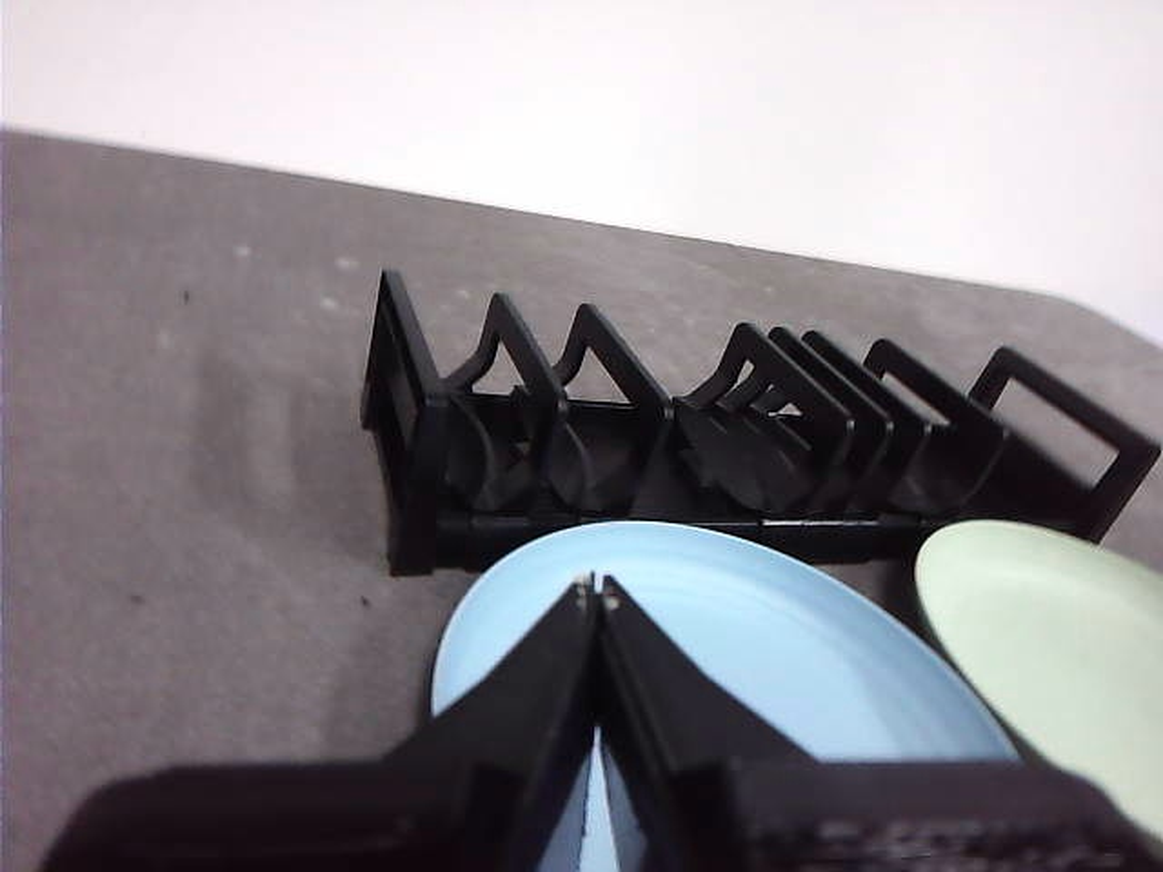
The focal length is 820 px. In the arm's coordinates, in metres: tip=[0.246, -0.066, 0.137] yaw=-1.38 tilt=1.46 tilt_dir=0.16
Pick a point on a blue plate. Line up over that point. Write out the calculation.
Blue plate: pixel (762, 638)
Where the gripper would land: below the picture
Gap right in the picture ≈ 0.104 m
Gap up in the picture ≈ 0.158 m
Picture right, in the arm's axes = (cos(yaw), sin(yaw)) = (cos(-1.38), sin(-1.38)) = (0.190, -0.982)
Picture up, in the arm's axes = (-sin(yaw), cos(yaw)) = (0.982, 0.190)
Move = gap right × picture right + gap up × picture up = 0.104 × (0.190, -0.982) + 0.158 × (0.982, 0.190) = (0.175, -0.072) m
New position = tip + move = (0.246, -0.066) + (0.175, -0.072) = (0.421, -0.138) m
Length of the move = √(0.175² + (-0.072)²) = 0.189 m
Already lined up (within 0.02 m)? 0.189 ≥ 0.02, so no
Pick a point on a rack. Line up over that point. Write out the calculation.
Rack: pixel (727, 447)
Where the gripper would land: below the picture
Gap right in the picture ≈ 0.100 m
Gap up in the picture ≈ 0.279 m
Picture right, in the arm's axes = (cos(yaw), sin(yaw)) = (cos(-1.38), sin(-1.38)) = (0.190, -0.982)
Picture up, in the arm's axes = (-sin(yaw), cos(yaw)) = (0.982, 0.190)
Move = gap right × picture right + gap up × picture up = 0.100 × (0.190, -0.982) + 0.279 × (0.982, 0.190) = (0.293, -0.045) m
New position = tip + move = (0.246, -0.066) + (0.293, -0.045) = (0.539, -0.111) m
Length of the move = √(0.293² + (-0.045)²) = 0.296 m
Already lined up (within 0.02 m)? 0.296 ≥ 0.02, so no
